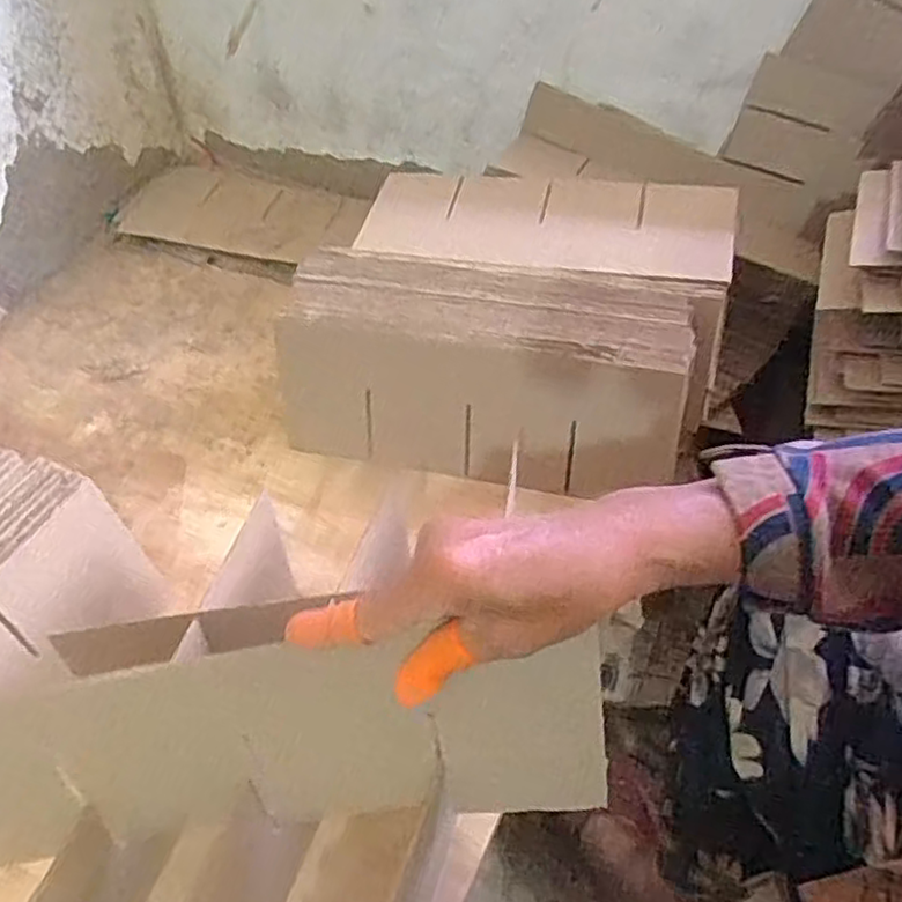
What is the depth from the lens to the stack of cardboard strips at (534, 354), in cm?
76.0
